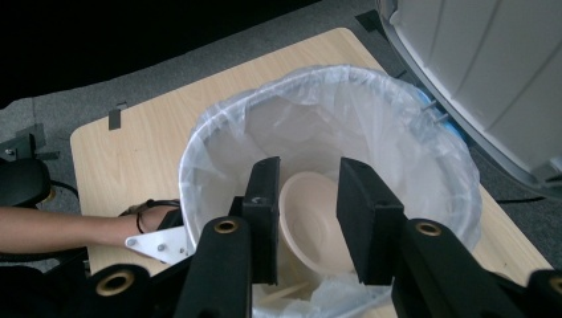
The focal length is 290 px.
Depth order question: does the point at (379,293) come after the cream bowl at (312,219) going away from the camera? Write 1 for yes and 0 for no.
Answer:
0
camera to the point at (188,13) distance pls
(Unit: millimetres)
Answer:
Somewhere near 1100 millimetres.
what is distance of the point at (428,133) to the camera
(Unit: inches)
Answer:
I'd estimate 8.9 inches.
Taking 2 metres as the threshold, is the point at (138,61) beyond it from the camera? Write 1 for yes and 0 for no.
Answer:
0
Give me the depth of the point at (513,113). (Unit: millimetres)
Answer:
Approximately 162 millimetres.
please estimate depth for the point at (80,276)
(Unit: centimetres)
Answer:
Estimated at 50.8 centimetres.
